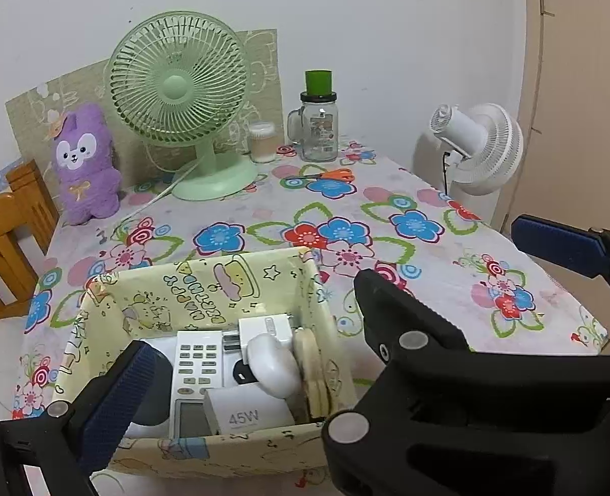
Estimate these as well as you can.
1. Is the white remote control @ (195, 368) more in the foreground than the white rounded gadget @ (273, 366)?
No
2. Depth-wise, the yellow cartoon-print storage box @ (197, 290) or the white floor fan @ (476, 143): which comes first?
The yellow cartoon-print storage box
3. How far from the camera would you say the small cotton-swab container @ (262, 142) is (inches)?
23.9 inches
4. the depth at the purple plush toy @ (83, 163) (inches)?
17.1 inches
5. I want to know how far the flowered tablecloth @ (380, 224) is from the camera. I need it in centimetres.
44.3 centimetres
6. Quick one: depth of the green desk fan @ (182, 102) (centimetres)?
37.1 centimetres
